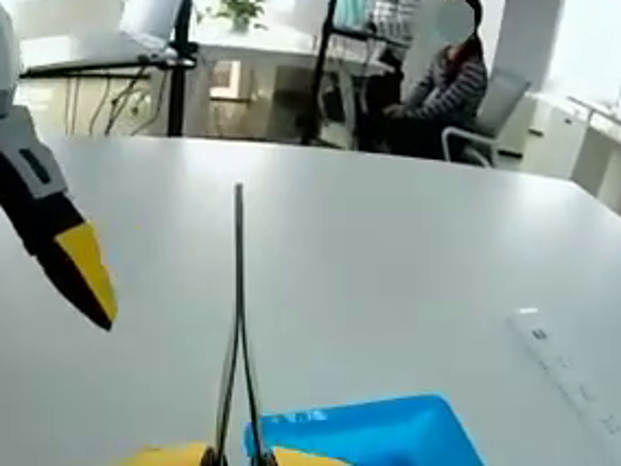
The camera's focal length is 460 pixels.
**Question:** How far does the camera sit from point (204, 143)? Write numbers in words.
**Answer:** Seventy-two centimetres.

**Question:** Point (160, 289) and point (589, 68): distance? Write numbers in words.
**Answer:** Five hundred forty-two centimetres.

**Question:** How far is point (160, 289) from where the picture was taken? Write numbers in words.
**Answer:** Thirty-eight centimetres.

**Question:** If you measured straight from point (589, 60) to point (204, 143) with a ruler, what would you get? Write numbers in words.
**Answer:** Five hundred fourteen centimetres.

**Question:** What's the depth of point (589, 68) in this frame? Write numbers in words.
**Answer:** Four hundred twenty-six centimetres.

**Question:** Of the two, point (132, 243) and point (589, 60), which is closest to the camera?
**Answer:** Point (132, 243).

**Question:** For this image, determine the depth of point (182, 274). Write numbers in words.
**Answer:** Forty centimetres.

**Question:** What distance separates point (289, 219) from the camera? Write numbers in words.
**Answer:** Fifty-three centimetres.

